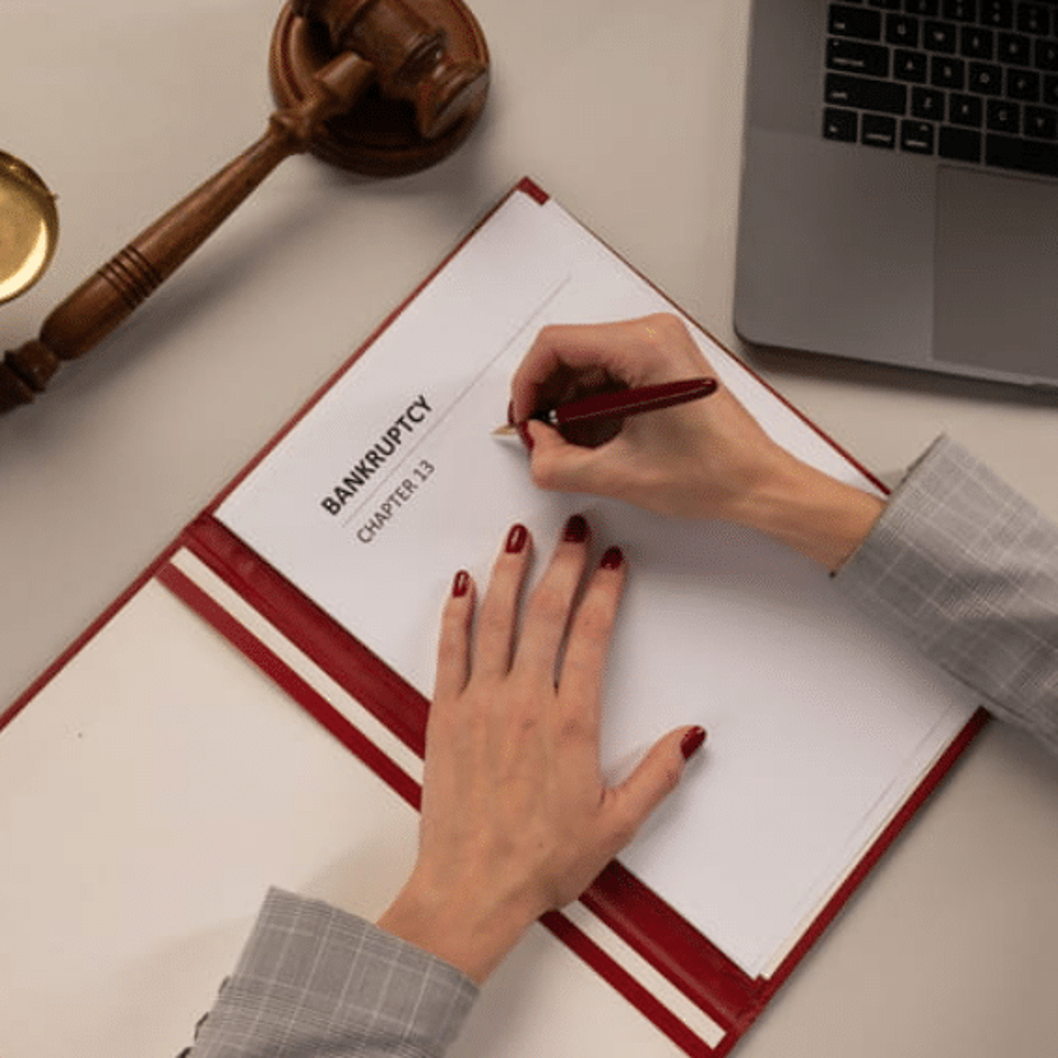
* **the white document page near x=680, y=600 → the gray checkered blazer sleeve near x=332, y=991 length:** 23.0 centimetres
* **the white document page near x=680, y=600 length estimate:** 31.1 centimetres
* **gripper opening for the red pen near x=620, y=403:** 1.2 centimetres
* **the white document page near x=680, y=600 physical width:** 20.3 centimetres
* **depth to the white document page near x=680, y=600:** 98.8 centimetres
